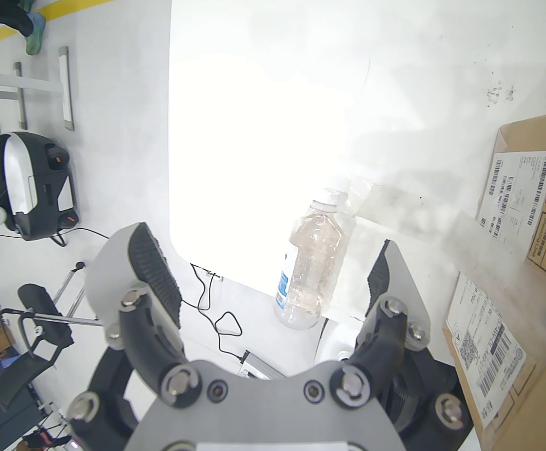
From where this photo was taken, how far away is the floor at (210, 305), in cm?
The camera is 126.7 cm from the floor at (210, 305).
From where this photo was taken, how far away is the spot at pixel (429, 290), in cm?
The camera is 27.3 cm from the spot at pixel (429, 290).
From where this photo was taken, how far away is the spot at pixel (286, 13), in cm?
The camera is 25.4 cm from the spot at pixel (286, 13).
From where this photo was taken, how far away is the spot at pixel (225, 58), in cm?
The camera is 29.4 cm from the spot at pixel (225, 58).
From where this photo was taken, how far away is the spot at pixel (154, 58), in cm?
The camera is 102.9 cm from the spot at pixel (154, 58).
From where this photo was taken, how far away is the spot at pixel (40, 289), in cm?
The camera is 124.4 cm from the spot at pixel (40, 289).
